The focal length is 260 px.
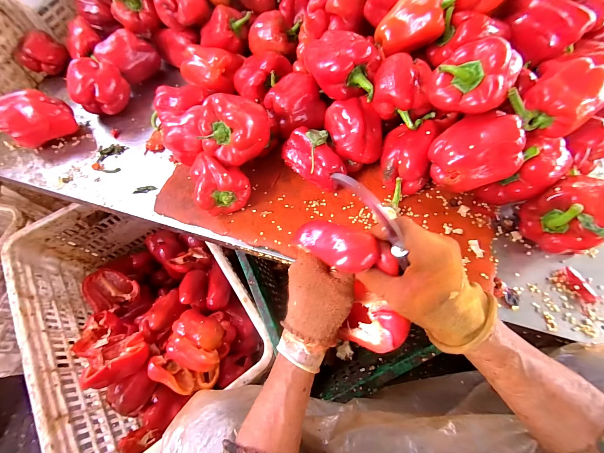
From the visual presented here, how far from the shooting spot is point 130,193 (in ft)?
1.49

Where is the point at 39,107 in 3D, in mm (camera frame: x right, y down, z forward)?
(-460, -209, 456)

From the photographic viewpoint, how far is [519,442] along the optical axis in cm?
25.5

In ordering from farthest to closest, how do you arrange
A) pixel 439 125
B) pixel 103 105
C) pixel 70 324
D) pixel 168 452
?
1. pixel 70 324
2. pixel 103 105
3. pixel 439 125
4. pixel 168 452

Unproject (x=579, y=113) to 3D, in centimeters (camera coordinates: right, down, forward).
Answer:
(32.7, -13.4, 30.7)

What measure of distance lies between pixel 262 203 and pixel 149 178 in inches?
8.75

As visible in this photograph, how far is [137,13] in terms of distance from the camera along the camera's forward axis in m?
0.49

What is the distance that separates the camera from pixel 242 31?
0.51 meters

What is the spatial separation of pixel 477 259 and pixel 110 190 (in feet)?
1.98

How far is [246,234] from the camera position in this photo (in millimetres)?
408

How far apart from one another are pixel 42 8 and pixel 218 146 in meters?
0.59

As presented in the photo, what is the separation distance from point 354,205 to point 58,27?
31.10 inches

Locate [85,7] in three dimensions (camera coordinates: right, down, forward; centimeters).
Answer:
(-47.1, -47.8, 56.7)

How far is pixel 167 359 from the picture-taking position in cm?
48.7

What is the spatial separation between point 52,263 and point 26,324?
0.563 feet

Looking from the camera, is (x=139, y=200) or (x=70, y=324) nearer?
(x=139, y=200)

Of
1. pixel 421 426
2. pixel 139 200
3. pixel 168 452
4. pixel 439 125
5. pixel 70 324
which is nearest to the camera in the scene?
pixel 421 426

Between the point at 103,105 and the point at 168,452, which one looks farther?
the point at 103,105

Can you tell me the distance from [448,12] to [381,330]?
17.69 inches

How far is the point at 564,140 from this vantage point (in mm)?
348

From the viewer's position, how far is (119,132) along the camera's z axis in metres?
0.52

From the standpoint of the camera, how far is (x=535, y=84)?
13.20 inches
